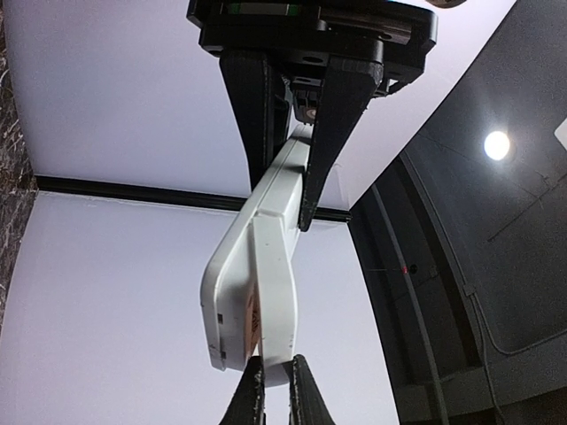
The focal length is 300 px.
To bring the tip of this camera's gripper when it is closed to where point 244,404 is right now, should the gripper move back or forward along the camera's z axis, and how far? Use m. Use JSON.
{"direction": "back", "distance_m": 0.029}

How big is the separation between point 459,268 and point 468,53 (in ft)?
6.81

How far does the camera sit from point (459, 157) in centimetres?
232.6

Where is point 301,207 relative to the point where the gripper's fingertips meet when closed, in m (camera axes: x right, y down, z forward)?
(0.011, -0.054, 0.036)

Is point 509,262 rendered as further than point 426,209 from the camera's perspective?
No

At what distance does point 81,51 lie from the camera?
0.42 metres

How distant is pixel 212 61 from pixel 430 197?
260.3 centimetres

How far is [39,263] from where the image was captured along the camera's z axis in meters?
0.54

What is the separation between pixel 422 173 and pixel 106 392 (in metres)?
2.96

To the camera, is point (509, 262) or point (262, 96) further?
point (509, 262)

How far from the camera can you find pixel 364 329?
0.76 meters

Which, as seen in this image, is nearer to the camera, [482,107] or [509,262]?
[509,262]

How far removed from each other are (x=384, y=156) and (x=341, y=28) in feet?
2.45

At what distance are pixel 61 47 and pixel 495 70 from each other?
2956 millimetres

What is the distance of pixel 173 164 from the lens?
71.9cm

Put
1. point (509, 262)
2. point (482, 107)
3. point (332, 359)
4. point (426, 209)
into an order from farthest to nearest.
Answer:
point (426, 209)
point (482, 107)
point (509, 262)
point (332, 359)

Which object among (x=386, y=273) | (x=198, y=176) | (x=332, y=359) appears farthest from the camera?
(x=386, y=273)

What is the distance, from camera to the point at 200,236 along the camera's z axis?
77.4 centimetres

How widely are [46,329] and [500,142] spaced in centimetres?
259.2

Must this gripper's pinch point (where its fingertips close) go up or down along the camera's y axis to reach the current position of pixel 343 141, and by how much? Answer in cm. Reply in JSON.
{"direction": "up", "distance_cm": 7.9}

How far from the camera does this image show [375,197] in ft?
10.56

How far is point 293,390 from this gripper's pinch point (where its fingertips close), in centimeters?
2.2

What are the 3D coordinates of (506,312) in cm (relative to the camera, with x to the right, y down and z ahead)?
(167.0, 72.1, 167.1)

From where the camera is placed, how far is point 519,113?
1772 mm

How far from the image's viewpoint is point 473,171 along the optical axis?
217.3cm

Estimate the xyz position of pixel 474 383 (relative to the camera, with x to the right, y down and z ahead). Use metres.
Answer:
(1.471, 1.261, 1.660)

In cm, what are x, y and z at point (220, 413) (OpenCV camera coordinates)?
(-11.5, 42.0, 53.2)
